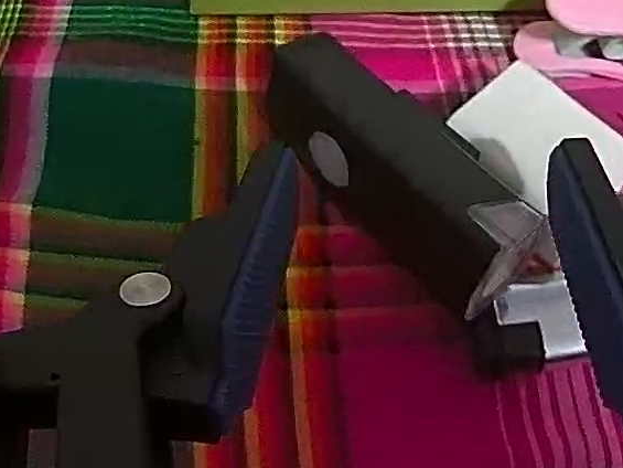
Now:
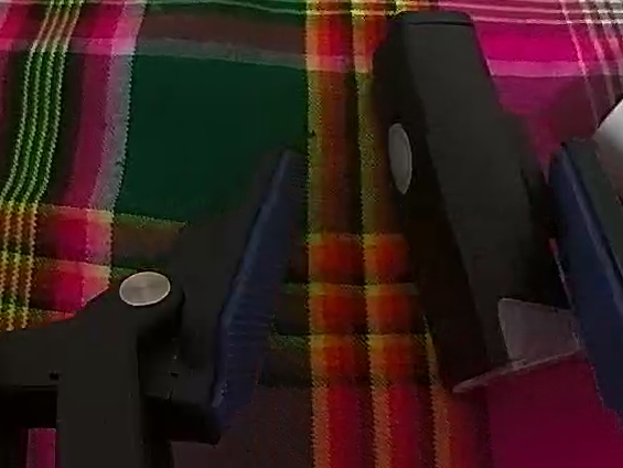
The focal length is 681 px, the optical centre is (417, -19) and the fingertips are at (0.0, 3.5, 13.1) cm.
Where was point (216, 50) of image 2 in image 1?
[123, 73]
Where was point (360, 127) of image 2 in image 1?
[239, 137]
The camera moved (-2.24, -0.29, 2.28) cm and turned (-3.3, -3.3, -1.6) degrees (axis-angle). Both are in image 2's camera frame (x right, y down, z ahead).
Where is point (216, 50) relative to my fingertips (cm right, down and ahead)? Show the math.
Match in image 1: (123, 73)
Lens distortion: too large to triangulate
Depth by eye: about 13.9 cm
Right of the camera = (x - centre x) * depth / focal length = (216 - 417) * 13.9 / 681 = -4.1 cm
Down from the camera = (y - centre y) * depth / focal length = (50 - (-19)) * 13.9 / 681 = 1.4 cm
From the fingertips = (right, down, depth) - fingertips = (-4.1, 1.4, 13.9) - (0.0, 3.5, 13.1) = (-4.1, -2.1, 0.8) cm
Between the fingers? maybe
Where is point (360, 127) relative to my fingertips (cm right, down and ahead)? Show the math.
Match in image 1: (239, 137)
Lens distortion: too large to triangulate
Depth by eye: about 13.4 cm
Right of the camera = (x - centre x) * depth / focal length = (360 - 417) * 13.4 / 681 = -1.1 cm
Down from the camera = (y - centre y) * depth / focal length = (127 - (-19)) * 13.4 / 681 = 2.9 cm
From the fingertips = (right, down, depth) - fingertips = (-1.1, 2.9, 13.4) - (0.0, 3.5, 13.1) = (-1.1, -0.6, 0.3) cm
Between the fingers? yes
